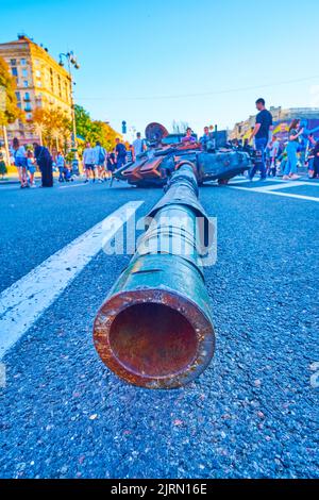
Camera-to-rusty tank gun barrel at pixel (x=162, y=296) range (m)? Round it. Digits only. 1.03
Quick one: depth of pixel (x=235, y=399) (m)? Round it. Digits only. 1.13
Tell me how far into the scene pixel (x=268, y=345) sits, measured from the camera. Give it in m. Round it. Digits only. 1.22
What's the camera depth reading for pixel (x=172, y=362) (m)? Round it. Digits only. 1.08
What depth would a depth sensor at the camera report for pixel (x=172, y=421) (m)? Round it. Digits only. 1.10
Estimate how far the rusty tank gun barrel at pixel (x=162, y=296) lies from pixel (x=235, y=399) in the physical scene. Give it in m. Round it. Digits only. 0.39
